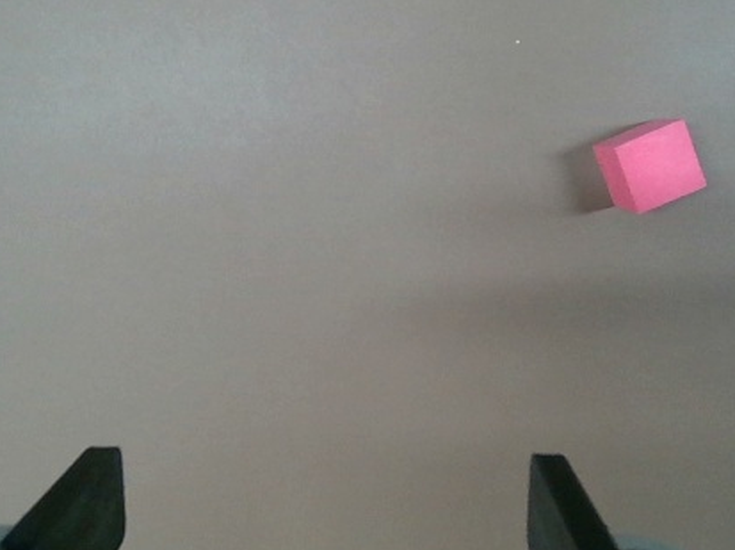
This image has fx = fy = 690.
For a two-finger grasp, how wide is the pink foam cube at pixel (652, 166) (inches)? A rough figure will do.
3 inches
